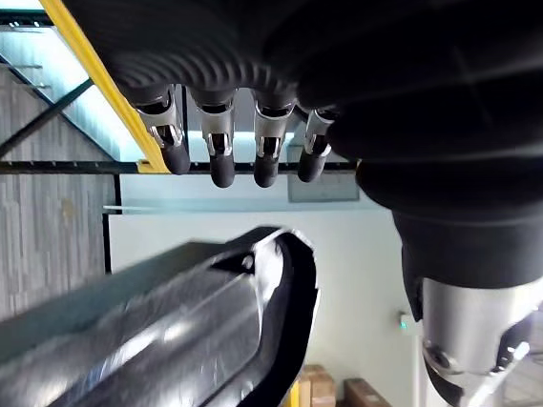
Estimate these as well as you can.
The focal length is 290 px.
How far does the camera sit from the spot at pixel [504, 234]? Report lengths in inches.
2.3
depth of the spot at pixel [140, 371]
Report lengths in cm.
14.4
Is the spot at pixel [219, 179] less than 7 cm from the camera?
no
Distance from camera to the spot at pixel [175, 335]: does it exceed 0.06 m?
yes
